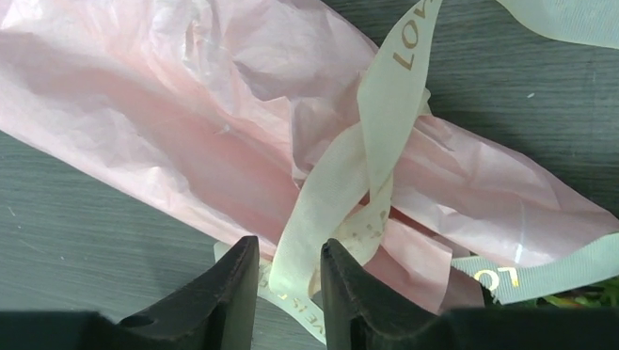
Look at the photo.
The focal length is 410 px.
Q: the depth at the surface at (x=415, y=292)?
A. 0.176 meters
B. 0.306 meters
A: A.
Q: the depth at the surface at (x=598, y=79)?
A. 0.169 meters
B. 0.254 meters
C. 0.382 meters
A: A.
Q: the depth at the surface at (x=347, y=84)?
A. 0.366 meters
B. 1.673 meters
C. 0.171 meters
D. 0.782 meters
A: C.
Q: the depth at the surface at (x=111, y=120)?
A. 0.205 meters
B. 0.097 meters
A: A.
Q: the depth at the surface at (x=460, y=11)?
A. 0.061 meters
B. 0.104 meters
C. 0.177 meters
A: C.
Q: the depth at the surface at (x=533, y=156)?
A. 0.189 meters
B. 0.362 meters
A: A.
